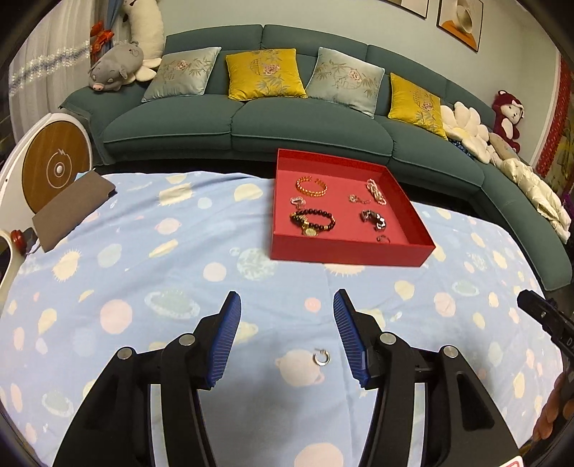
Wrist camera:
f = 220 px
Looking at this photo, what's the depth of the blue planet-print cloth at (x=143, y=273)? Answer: 0.238 m
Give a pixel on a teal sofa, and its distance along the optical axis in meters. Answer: (x=250, y=122), 0.785 m
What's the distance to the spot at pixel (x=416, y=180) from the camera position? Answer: 0.951 m
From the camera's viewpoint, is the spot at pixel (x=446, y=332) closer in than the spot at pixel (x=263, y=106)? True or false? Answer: true
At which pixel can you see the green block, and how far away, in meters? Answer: No green block in view, so I can't say.
